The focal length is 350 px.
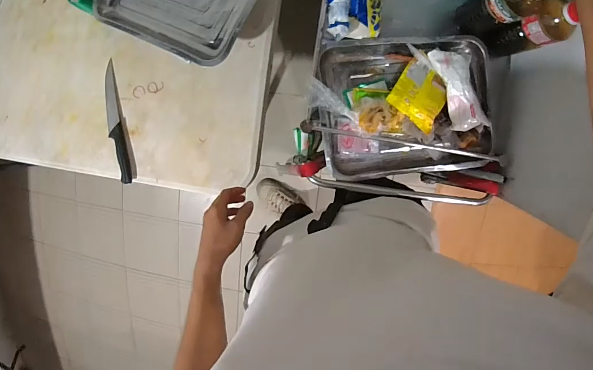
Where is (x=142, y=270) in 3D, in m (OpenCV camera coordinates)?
(-0.790, 0.441, 1.643)

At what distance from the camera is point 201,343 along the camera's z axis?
1.496ft

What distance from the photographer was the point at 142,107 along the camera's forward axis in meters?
0.699

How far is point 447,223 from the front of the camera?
4.804ft

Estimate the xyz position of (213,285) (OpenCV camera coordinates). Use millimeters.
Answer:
(-124, 152, 504)

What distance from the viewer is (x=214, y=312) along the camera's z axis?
0.494 meters

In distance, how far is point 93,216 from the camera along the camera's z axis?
156.9 centimetres

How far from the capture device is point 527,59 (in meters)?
0.597

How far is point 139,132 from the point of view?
707 millimetres

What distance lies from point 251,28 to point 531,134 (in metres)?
0.596

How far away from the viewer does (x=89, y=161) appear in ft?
2.381

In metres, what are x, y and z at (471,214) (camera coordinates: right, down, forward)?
(0.791, 0.133, 1.446)

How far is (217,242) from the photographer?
1.718 ft

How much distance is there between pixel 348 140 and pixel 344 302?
0.419m
